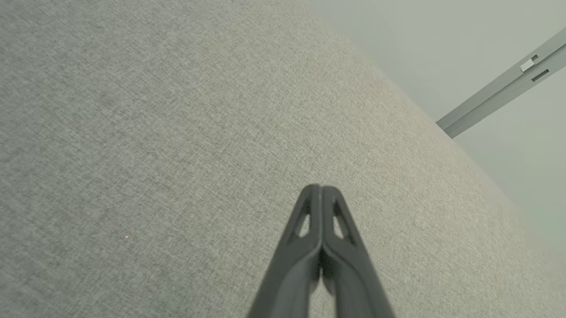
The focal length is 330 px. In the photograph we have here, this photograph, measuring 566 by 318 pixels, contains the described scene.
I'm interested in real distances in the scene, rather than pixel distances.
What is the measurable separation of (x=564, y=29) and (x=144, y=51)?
72.5 centimetres

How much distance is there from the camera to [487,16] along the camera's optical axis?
611 mm

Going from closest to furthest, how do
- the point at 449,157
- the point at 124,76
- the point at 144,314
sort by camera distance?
the point at 144,314
the point at 124,76
the point at 449,157

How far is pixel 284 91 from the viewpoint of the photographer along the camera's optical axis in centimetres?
25.2

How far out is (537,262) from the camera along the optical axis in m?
0.353

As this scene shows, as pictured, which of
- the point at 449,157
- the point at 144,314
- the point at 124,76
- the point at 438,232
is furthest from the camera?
the point at 449,157

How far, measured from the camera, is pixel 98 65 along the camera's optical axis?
0.177 metres

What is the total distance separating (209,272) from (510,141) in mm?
830

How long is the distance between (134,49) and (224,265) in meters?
0.132

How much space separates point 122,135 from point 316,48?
219 mm

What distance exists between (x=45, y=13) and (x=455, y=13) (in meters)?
0.679

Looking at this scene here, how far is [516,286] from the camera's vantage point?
11.51 inches

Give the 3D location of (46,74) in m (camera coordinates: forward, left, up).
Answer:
(0.160, 0.109, 0.039)

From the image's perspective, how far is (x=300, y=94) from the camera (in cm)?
26.2

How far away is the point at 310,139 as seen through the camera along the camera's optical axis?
23.8 centimetres

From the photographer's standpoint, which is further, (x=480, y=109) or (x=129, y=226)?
(x=480, y=109)

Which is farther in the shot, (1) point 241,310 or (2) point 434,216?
(2) point 434,216

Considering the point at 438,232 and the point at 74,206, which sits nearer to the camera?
the point at 74,206

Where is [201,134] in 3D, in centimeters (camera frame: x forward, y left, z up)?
(18.9, 4.5, 1.4)

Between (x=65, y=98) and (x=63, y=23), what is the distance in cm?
5.0

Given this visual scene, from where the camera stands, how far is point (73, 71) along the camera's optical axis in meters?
0.168

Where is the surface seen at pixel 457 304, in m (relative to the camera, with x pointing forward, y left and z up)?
(0.230, -0.131, -0.110)

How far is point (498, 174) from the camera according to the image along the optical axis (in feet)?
2.578
